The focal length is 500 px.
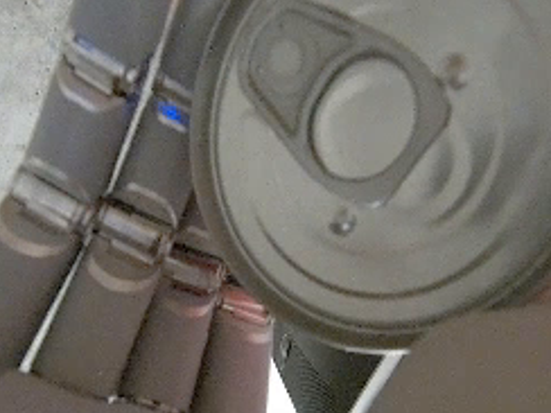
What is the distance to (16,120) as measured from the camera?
532 millimetres

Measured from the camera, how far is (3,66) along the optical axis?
19.34 inches

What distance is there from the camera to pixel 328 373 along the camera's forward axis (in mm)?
729

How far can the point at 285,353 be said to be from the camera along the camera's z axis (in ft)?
2.989
